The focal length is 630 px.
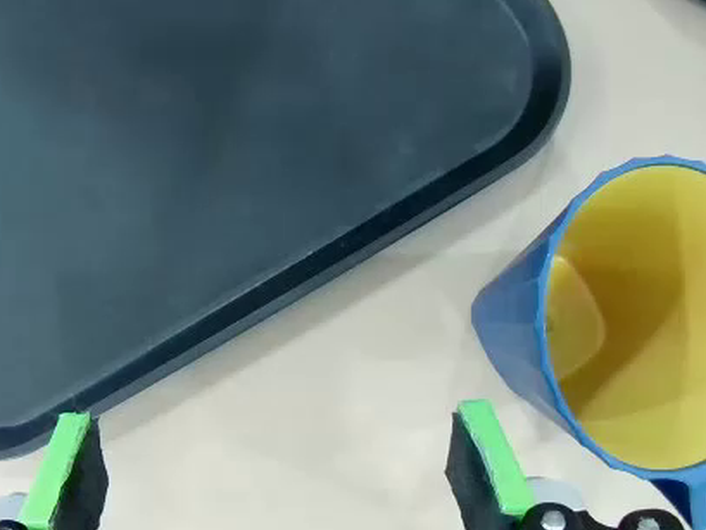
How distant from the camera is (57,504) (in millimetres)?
99

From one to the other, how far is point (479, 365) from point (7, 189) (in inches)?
8.72

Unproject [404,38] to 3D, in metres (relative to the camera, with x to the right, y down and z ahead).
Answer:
(0.024, -0.098, 0.262)

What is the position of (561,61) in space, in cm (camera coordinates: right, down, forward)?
(9.2, -8.6, 25.0)

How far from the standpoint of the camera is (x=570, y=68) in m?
0.250

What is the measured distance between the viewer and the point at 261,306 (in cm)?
23.6

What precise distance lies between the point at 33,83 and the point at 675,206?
268 millimetres

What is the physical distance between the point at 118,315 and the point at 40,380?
4.8 centimetres

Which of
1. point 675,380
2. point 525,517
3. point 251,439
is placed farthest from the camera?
point 251,439

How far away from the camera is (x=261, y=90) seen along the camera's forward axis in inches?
10.17

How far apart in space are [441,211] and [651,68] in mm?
134

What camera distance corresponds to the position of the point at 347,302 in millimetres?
254

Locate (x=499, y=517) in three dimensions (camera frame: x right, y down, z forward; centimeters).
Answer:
(2.8, 4.6, 10.6)

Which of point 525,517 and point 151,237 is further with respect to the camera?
point 151,237

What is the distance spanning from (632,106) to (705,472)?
0.184 metres

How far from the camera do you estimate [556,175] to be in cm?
26.1

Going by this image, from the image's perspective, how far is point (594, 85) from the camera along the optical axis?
0.265 metres

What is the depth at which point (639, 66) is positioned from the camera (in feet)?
0.874

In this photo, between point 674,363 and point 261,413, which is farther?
point 261,413

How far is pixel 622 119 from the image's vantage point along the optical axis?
0.264 metres

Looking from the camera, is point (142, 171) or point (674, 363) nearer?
point (674, 363)

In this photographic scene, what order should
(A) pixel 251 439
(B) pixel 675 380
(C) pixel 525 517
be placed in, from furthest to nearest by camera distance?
(A) pixel 251 439, (B) pixel 675 380, (C) pixel 525 517

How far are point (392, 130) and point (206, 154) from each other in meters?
0.079
